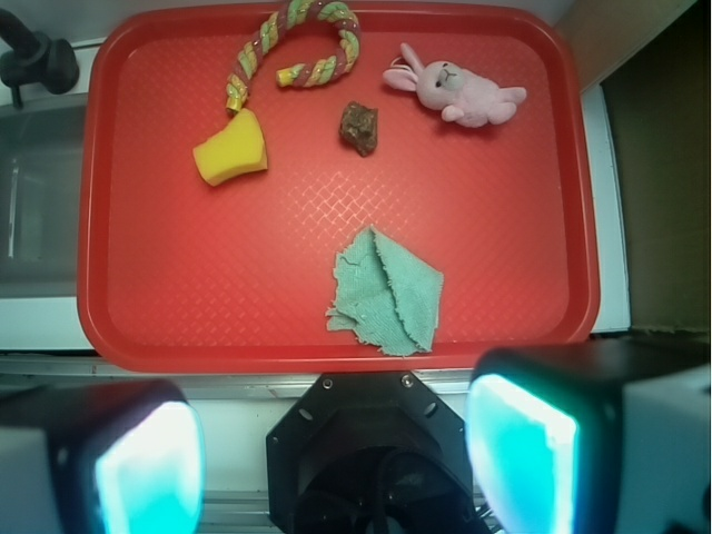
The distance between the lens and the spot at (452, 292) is 29.6 centimeters.
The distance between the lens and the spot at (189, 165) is 30.3 centimeters.
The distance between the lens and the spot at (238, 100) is 29.2 centimeters.
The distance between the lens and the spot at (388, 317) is 28.4 centimeters.
